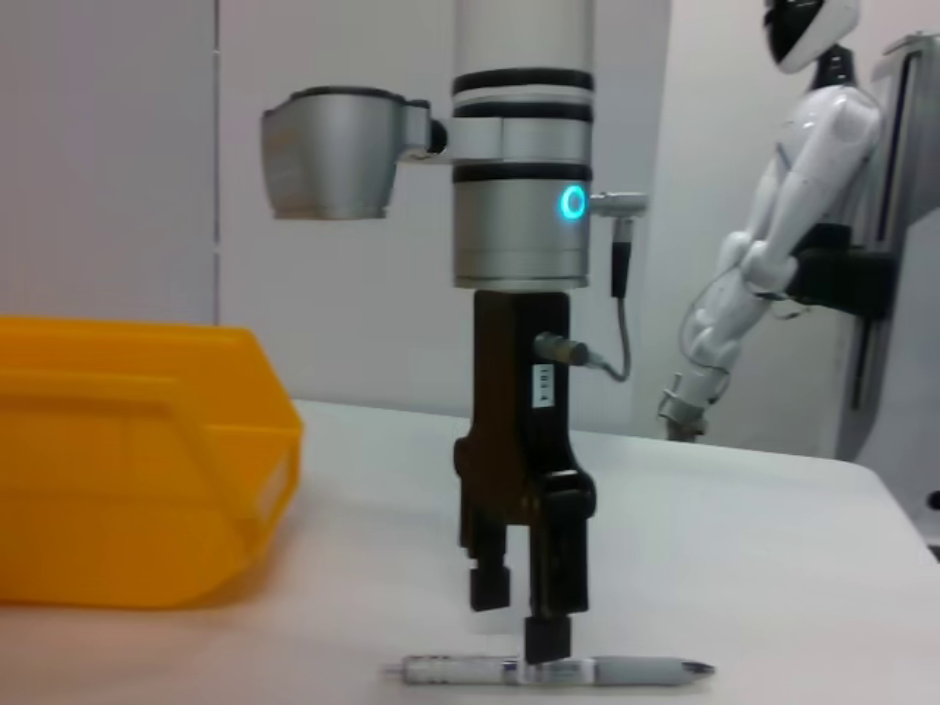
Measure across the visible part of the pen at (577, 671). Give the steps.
Physical size ≈ 14.8 cm
Edge pixels: (386, 670), (713, 672)
Apparent size = sqrt((713 - 386)^2 + (672 - 670)^2) = 327 px
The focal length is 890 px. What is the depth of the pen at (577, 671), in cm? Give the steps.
Distance = focal length * physical size / apparent size = 890 * 14.8 / 327 = 40.3 cm
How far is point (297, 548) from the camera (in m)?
0.526
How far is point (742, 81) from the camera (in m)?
2.356
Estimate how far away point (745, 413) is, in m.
2.457
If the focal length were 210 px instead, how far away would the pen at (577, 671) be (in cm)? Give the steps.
Distance = focal length * physical size / apparent size = 210 * 14.8 / 327 = 9.5 cm
